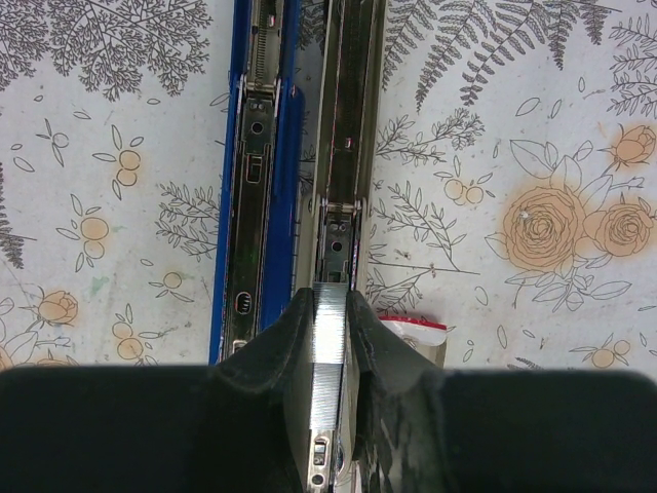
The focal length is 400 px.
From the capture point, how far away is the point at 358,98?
6.13 inches

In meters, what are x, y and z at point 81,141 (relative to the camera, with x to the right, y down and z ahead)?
(-0.113, -0.050, 0.180)

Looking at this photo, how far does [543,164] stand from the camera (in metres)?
0.188

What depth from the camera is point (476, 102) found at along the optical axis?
0.182m

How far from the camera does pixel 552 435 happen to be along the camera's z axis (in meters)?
0.031

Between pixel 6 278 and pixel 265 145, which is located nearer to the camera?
pixel 265 145

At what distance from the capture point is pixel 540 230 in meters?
0.193

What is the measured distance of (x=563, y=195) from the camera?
190mm

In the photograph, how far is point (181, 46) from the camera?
0.174 m

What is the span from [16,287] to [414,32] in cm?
22.0

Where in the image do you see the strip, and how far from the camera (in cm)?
[331, 354], 15.5 cm

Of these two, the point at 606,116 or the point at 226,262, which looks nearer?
the point at 226,262

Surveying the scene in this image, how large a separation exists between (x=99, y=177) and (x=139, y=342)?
0.081 m

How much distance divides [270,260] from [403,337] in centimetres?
7.4

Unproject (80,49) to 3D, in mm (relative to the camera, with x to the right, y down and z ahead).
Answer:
(-110, -88, 173)

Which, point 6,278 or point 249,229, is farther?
point 6,278

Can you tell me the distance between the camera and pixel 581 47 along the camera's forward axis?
0.587 feet

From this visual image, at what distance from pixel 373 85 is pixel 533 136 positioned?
84mm

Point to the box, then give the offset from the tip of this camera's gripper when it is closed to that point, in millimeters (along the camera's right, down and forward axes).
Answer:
(413, 331), offset (39, 19, 40)
